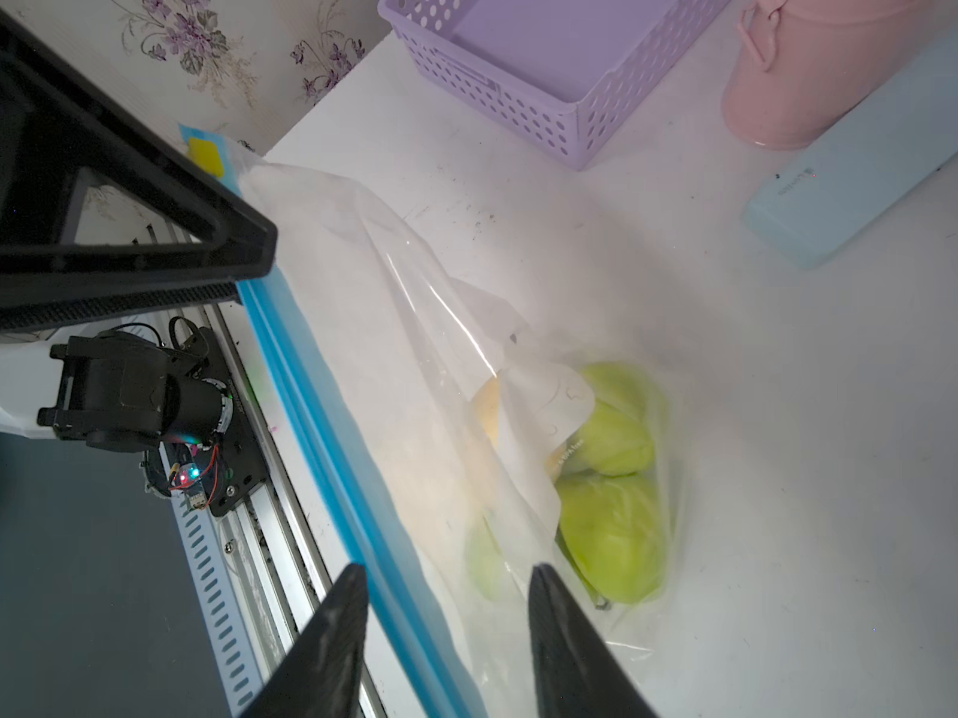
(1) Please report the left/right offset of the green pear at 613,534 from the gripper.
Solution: Right 10.0 cm
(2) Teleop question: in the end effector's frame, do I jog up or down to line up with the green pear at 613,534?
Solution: Down
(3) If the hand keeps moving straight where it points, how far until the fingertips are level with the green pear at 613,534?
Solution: 10.5 cm
